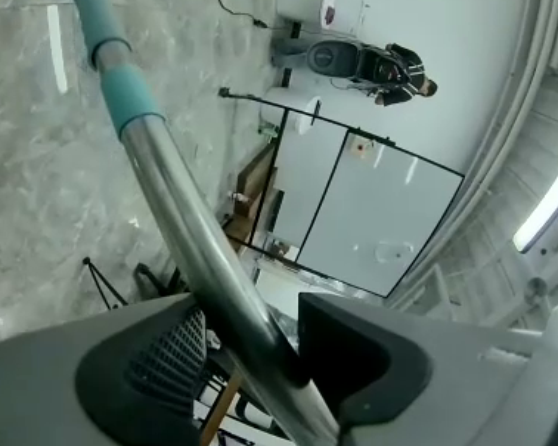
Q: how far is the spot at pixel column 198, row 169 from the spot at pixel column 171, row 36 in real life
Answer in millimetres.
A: About 832 mm
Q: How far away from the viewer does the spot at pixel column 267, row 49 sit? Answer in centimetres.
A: About 158.3 cm
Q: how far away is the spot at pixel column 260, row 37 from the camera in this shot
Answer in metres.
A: About 1.353 m
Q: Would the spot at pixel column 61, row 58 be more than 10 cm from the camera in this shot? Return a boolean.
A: True
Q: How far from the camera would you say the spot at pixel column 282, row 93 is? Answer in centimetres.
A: About 200.7 cm
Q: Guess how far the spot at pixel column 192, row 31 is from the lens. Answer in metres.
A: About 0.731 m
